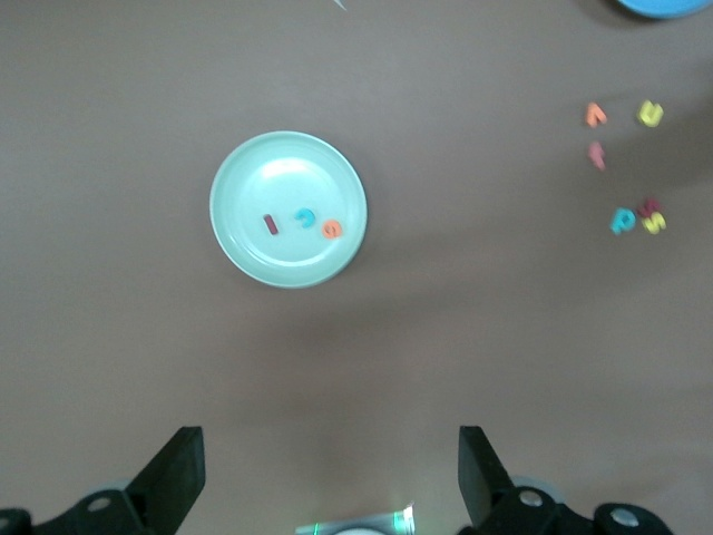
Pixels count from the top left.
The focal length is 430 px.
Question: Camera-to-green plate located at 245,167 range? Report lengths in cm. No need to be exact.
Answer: Roughly 55 cm from the viewpoint.

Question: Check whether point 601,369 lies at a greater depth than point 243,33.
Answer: Yes

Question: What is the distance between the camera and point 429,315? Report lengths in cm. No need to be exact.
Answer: Estimated at 61 cm.

